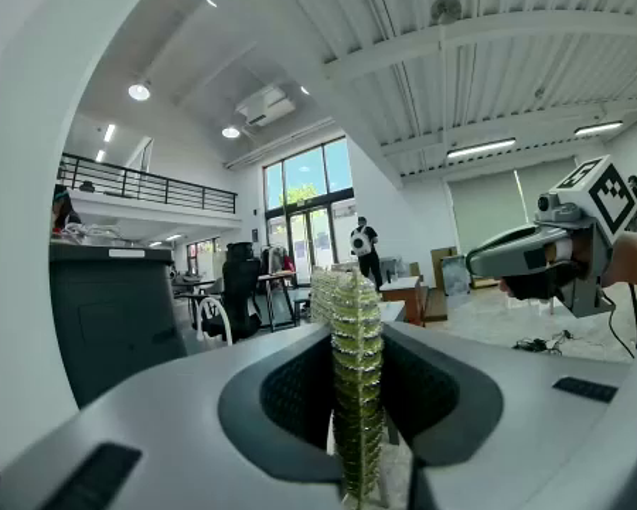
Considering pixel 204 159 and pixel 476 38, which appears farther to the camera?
pixel 204 159

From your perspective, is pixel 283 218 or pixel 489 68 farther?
pixel 283 218

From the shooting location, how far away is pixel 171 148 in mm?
4875

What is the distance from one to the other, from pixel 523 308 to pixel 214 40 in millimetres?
6815

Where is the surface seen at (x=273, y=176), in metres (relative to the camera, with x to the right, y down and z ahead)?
(-1.444, -2.400, 6.402)

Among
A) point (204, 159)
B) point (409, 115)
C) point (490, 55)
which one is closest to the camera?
point (490, 55)

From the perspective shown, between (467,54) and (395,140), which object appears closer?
(467,54)

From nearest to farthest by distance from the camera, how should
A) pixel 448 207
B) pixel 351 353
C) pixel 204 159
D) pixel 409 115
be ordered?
pixel 351 353 → pixel 409 115 → pixel 448 207 → pixel 204 159

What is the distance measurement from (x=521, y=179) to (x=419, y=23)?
4382 mm

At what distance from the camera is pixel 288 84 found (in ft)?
13.374

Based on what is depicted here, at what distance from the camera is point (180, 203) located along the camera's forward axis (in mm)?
5330

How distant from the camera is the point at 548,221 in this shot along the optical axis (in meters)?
0.159

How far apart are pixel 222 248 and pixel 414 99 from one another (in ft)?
21.244

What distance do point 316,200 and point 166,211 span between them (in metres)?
3.945

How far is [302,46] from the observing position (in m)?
1.123

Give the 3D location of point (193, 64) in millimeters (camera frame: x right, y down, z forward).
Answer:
(-2895, -3819, 3258)

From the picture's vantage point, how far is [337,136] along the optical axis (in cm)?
530.9

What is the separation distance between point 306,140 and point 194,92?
3.201 m

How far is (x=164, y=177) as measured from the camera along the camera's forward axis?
4857 millimetres

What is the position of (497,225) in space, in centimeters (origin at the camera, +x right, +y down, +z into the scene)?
(380.9, -50.3, 357.2)

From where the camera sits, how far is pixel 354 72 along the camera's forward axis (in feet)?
4.355

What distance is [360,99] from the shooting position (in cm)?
186.9

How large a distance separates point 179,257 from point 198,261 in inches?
26.94
